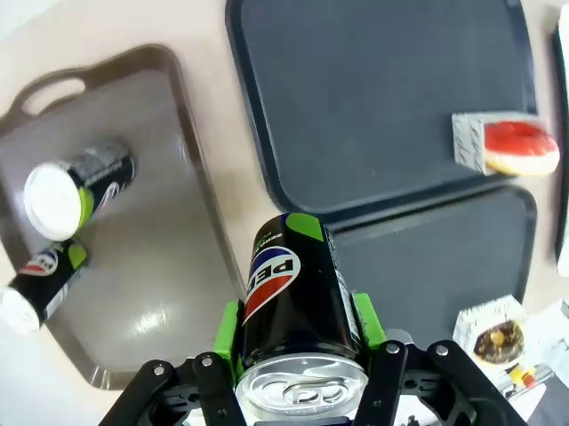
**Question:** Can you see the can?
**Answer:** Yes

